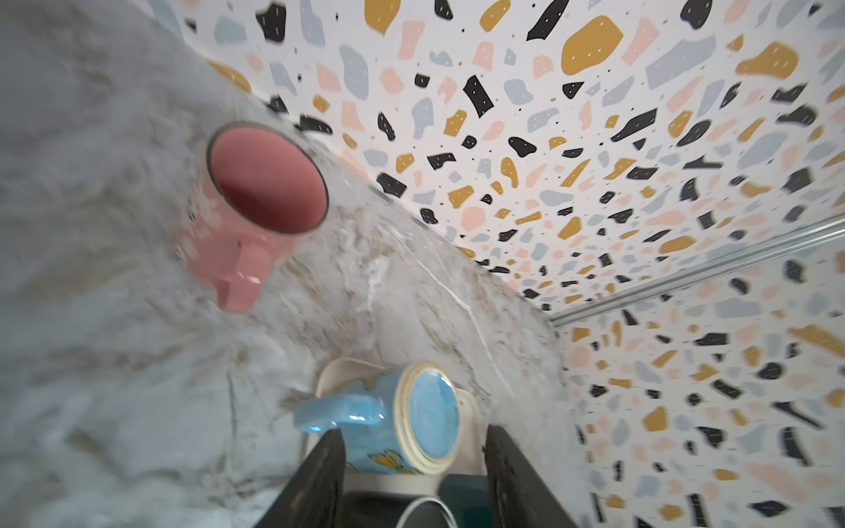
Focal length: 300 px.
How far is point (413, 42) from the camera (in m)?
0.36
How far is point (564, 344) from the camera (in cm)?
88.7
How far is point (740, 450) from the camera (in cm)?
58.9
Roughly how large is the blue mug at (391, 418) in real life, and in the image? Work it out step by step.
Physical span ≈ 14.1 cm
Edges: (294, 418), (459, 418)
Span in pixels = 459 − 294 = 165 px
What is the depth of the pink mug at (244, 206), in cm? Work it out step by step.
Physical span ≈ 13.8 cm
Edges: (189, 273), (295, 145)
Span in pixels = √((295 − 189)² + (273 − 145)²) = 166 px
Depth = focal length × physical span ÷ span in pixels = 300 × 13.8 ÷ 166 = 24.9 cm
